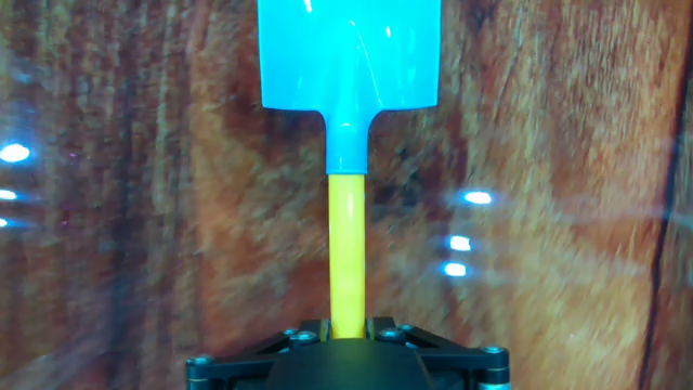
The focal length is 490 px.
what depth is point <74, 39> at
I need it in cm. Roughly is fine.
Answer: 33 centimeters
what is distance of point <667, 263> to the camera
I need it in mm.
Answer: 369 millimeters
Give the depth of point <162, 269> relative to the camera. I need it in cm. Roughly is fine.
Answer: 34 centimeters
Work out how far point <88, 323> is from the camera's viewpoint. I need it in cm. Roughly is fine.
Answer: 34 centimeters
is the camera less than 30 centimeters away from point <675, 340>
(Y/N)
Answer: N
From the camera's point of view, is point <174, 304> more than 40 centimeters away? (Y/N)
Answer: N
